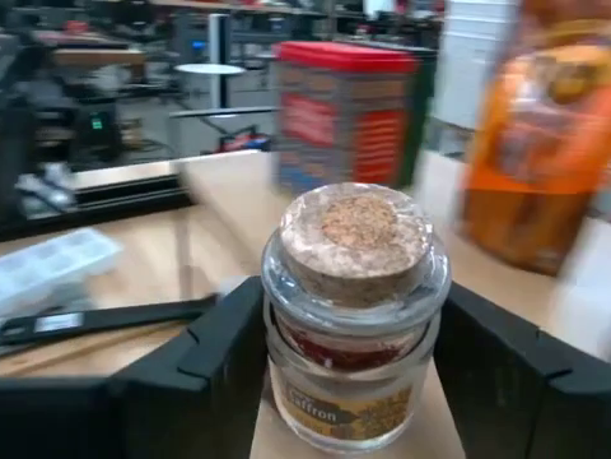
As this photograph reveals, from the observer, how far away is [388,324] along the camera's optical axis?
0.07m

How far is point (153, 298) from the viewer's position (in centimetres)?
37.9

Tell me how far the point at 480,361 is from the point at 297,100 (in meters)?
0.17

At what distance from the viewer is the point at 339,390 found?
0.09m

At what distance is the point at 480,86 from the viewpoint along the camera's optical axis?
0.98m

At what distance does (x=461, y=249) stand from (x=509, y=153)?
0.05 metres

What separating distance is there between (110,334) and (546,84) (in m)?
0.33

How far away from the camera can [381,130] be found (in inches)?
7.80

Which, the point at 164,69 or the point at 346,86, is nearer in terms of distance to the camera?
the point at 346,86

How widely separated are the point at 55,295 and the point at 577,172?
1.255ft

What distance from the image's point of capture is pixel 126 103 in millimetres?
3870

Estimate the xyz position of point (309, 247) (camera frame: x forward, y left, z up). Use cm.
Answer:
(7.9, -0.1, -0.4)

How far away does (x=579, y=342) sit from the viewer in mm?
142

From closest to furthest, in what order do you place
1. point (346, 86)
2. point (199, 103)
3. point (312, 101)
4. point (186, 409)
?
point (186, 409), point (346, 86), point (312, 101), point (199, 103)

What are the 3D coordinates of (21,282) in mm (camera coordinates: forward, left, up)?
(354, 243, -45)

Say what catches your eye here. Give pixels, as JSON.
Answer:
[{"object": "small cork-capped glass jar", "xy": [353, 320]}]

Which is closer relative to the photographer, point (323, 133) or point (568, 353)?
point (568, 353)

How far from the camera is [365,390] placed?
0.276ft
